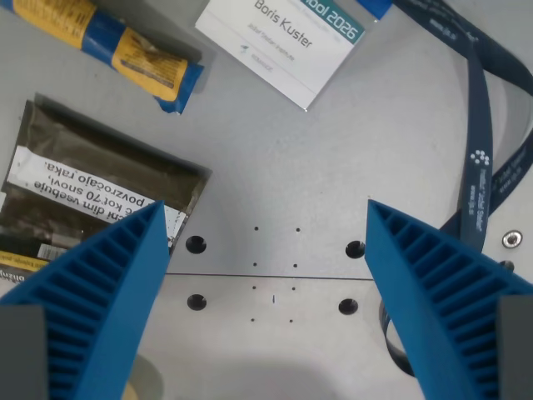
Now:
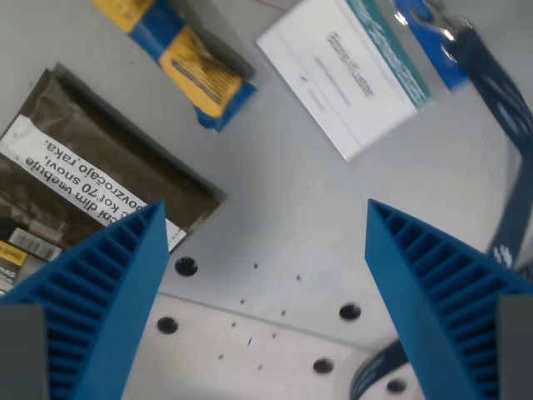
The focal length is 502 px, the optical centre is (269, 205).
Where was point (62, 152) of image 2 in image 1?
[60, 169]
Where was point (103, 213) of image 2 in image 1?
[111, 214]
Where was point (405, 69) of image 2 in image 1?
[332, 12]
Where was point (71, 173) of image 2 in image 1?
[73, 186]
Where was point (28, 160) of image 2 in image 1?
[36, 184]
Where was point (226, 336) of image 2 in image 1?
[251, 299]
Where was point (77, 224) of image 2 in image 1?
[90, 229]
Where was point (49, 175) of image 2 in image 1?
[56, 192]
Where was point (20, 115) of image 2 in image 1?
[18, 146]
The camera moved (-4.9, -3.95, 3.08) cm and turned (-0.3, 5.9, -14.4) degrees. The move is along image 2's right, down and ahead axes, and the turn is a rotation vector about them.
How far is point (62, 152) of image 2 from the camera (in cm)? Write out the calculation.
Match in image 1: (60, 169)
Lens distortion: small
Without the rotation = (60, 169) rotated by (0.3, -5.9, 14.4) degrees = (14, 104)
Parallax in x = 14 - 62 = -48 px
Pixels from centre = 14 - 269 = -255 px
Depth = (focal length * move right - pixels from centre * move ahead) / parallax = (502 * (-4.9) - (-255) * 3.08) / (-48) = (-2459.8 - (-785.4)) / (-48) = -1674.4 / (-48) = 34.9 cm
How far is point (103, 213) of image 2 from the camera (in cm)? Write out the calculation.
Match in image 1: (111, 214)
Lens distortion: small
Without the rotation = (111, 214) rotated by (0.3, -5.9, 14.4) degrees = (56, 164)
Parallax in y = 164 - 213 = -49 px
Pixels from centre = 164 - 205 = -41 px
Depth = (focal length * move down - pixels from centre * move ahead) / parallax = (502 * (-3.95) - (-41) * 3.08) / (-49) = (-1982.9 - (-126.28)) / (-49) = -1856.62 / (-49) = 37.9 cm
